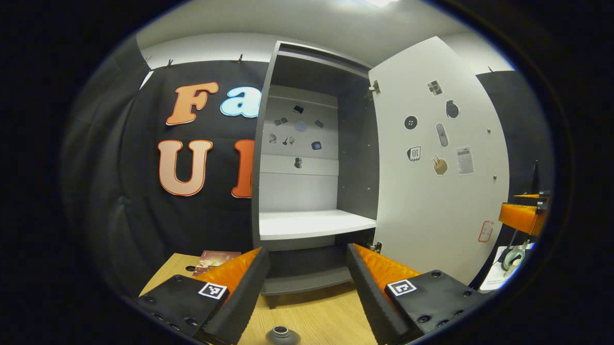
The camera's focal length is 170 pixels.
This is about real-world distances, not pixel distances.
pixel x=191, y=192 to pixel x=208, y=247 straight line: 33.7 centimeters
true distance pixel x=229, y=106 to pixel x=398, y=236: 96.6 centimeters
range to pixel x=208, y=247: 65.9 centimeters
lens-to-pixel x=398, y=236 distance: 36.2 centimeters
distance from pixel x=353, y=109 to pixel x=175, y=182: 91.5 centimeters
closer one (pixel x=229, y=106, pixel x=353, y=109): pixel x=353, y=109
